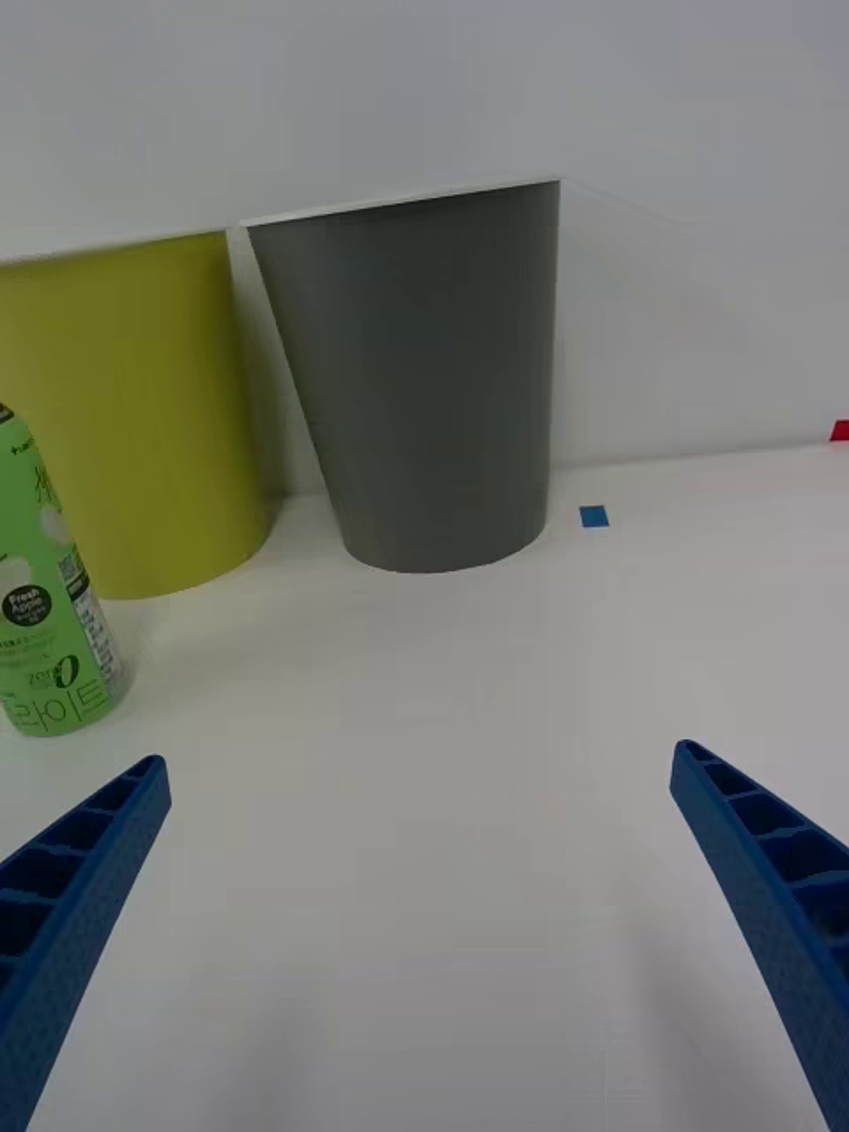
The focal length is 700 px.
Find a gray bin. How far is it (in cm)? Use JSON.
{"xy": [423, 372], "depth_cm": 40.1}
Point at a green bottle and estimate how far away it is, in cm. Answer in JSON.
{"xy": [57, 658], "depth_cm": 34.7}
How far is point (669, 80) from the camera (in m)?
0.47
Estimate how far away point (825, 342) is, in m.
0.56
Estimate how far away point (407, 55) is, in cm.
47.4
